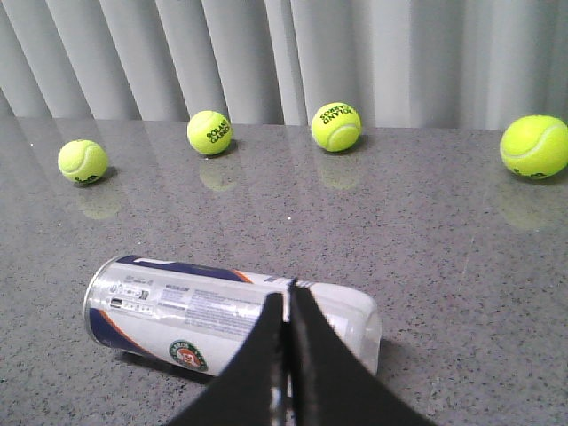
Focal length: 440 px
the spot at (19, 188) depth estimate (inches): 27.8
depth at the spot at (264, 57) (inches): 28.5
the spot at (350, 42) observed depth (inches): 25.8
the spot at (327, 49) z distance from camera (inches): 25.8
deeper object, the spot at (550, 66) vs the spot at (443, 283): spot at (550, 66)
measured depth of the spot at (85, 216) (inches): 23.1
